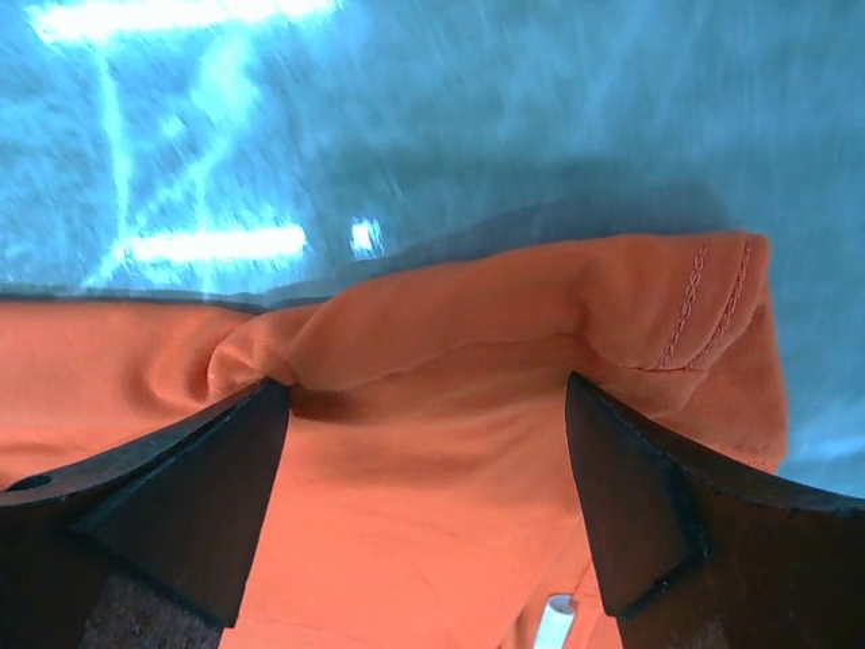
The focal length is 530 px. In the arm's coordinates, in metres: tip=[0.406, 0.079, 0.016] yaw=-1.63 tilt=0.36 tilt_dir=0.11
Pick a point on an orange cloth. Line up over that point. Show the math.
Orange cloth: at (425, 523)
Where the gripper would land: (424, 387)
Gap right in the picture ≈ -0.001 m
Gap up in the picture ≈ -0.053 m
Picture right, in the arm's axes = (cos(yaw), sin(yaw)) = (cos(-1.63), sin(-1.63)) = (-0.059, -0.998)
Picture up, in the arm's axes = (-sin(yaw), cos(yaw)) = (0.998, -0.059)
Move = gap right × picture right + gap up × picture up = -0.001 × (-0.059, -0.998) + (-0.053) × (0.998, -0.059) = (-0.053, 0.004) m
Goal = tip + move = (0.406, 0.079) + (-0.053, 0.004) = (0.353, 0.083) m
Distance to move = √((-0.053)² + 0.004²) = 0.053 m
Lined up before moving (within 0.02 m)? 0.053 ≥ 0.02, so no
